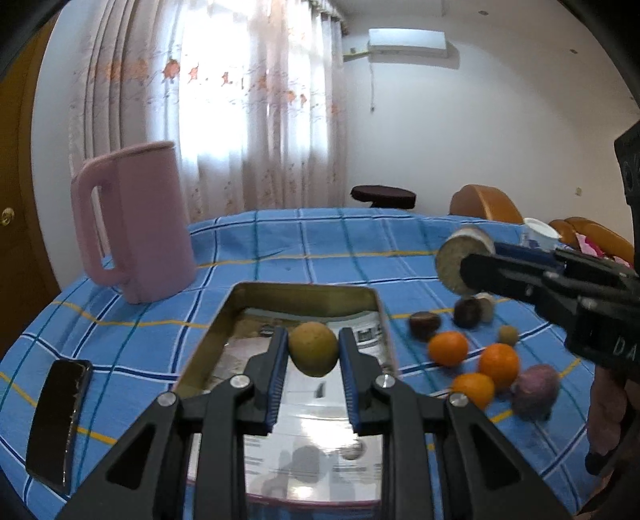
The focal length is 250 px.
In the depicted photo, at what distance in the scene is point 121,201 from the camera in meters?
0.224

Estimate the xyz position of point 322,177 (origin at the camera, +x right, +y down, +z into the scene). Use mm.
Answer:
(81, -849, 2053)

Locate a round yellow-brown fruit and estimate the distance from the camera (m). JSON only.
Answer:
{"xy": [313, 348], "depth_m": 0.107}

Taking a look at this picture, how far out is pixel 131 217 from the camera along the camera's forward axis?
239mm

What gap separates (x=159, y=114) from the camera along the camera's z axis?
0.678 m

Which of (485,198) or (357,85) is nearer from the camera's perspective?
(485,198)

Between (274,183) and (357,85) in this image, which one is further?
(357,85)

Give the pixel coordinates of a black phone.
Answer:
(60, 416)

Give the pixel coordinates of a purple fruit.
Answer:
[536, 390]

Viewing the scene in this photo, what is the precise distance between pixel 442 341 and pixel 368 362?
145mm

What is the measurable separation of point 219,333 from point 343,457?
14.9cm

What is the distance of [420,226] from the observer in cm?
43.2

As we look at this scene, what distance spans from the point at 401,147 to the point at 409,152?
0.343 feet

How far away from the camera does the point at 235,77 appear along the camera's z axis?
3.077 ft

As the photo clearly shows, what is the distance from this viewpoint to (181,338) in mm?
228

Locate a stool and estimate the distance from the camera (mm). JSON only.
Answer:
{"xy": [382, 196], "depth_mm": 1958}

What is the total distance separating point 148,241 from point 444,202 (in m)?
2.612

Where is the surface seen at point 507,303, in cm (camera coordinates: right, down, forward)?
(29.1, 4.5, 28.0)

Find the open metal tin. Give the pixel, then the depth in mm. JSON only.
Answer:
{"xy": [224, 320], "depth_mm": 220}

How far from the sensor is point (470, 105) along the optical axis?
163.0 cm

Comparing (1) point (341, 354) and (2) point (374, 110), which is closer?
(1) point (341, 354)

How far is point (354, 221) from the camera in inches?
17.02

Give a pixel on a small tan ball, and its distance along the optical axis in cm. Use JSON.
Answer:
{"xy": [508, 334], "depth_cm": 20.5}
